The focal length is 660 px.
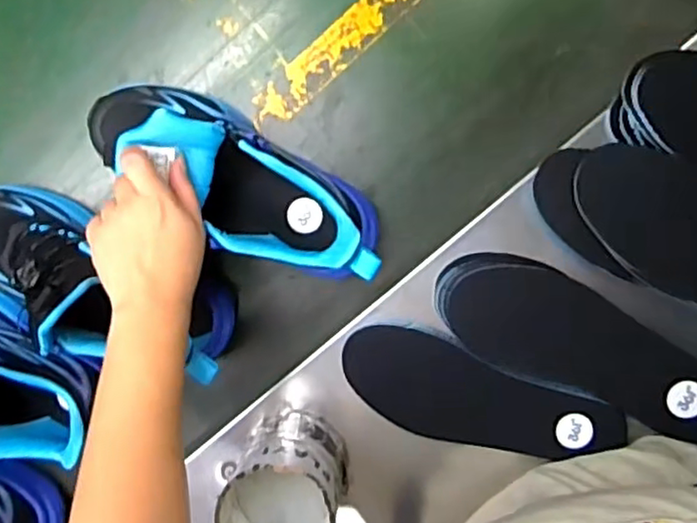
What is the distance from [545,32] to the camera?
0.538 m

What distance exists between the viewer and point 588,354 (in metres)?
0.511

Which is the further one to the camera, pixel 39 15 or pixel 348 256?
pixel 39 15

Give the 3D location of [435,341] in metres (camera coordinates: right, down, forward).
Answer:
(0.068, 0.063, 0.521)

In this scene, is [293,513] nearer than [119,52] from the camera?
Yes

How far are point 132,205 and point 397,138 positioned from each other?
0.231 meters

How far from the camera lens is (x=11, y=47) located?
54.1 cm

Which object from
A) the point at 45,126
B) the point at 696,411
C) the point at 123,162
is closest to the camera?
the point at 123,162

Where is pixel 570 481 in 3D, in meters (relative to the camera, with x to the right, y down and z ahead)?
(0.158, 0.158, 0.477)

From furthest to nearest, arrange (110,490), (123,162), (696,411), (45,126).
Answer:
(45,126), (696,411), (123,162), (110,490)

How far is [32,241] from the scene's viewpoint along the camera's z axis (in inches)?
19.00

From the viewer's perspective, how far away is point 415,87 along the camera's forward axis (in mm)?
548

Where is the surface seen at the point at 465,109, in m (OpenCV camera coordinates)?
(0.095, -0.123, 0.550)

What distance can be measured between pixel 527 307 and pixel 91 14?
424 millimetres

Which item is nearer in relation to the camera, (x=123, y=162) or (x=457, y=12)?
(x=123, y=162)

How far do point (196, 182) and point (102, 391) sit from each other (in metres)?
0.163

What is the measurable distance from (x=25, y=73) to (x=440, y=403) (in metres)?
0.437

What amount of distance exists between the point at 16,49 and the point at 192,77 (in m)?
0.152

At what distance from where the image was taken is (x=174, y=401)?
39.5 cm

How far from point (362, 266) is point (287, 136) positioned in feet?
0.526

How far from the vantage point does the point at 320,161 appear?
0.546m

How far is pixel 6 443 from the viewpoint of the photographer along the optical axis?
1.611ft

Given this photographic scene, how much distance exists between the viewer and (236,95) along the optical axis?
1.790 ft
